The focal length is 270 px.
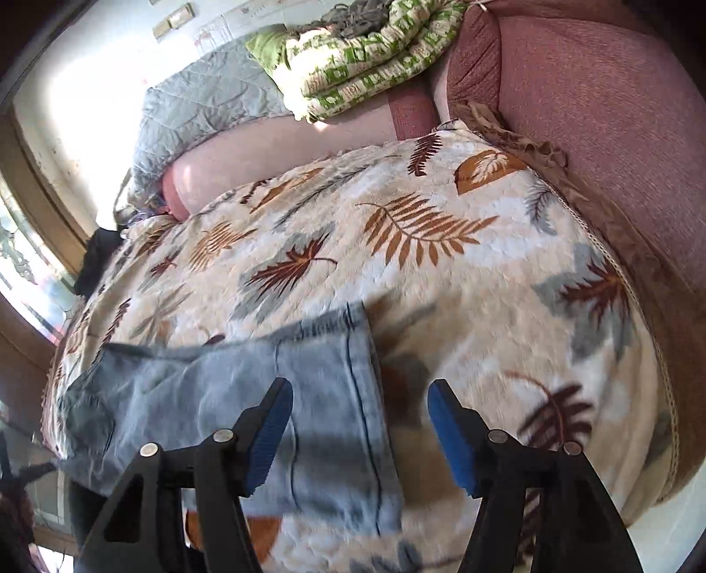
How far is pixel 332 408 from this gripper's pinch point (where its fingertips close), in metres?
0.05

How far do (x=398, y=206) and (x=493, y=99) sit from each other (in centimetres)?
45.7

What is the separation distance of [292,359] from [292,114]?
1.947ft

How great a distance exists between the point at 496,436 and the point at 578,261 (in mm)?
256

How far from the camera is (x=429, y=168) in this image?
398 millimetres

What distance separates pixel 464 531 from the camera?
0.12m

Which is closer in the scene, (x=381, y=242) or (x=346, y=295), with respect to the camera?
(x=346, y=295)

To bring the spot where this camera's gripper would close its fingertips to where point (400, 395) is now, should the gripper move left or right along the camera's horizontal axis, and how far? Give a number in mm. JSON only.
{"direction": "right", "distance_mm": 31}

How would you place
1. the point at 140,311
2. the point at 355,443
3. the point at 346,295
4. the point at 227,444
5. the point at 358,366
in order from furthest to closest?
the point at 140,311, the point at 346,295, the point at 358,366, the point at 355,443, the point at 227,444

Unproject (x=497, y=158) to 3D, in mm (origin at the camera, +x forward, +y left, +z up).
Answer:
(359, -234, 255)

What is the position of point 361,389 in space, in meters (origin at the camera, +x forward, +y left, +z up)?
(0.169, -0.002, -0.051)

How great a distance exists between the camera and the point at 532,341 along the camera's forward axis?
18.8 centimetres

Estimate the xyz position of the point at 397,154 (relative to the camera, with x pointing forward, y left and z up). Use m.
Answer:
(0.463, -0.078, 0.305)

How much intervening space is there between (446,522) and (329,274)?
0.27 meters

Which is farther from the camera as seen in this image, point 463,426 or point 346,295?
point 346,295

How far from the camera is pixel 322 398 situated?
0.17 m

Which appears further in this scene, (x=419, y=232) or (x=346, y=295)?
(x=419, y=232)

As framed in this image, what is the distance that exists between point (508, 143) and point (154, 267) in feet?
2.63

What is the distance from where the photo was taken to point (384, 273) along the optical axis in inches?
11.21

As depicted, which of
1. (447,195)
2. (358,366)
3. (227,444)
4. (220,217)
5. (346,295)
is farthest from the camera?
(220,217)

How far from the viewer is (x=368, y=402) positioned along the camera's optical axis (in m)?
0.16

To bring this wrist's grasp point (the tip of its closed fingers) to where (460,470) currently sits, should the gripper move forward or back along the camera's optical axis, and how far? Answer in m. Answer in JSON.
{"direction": "back", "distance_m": 0.057}

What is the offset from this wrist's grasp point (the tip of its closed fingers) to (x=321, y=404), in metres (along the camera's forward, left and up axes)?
(0.040, 0.025, -0.025)

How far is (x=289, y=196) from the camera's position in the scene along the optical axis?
0.46 metres

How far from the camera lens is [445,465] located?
0.16 m

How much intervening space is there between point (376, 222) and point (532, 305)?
0.714ft

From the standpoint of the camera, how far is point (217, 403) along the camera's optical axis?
0.19m
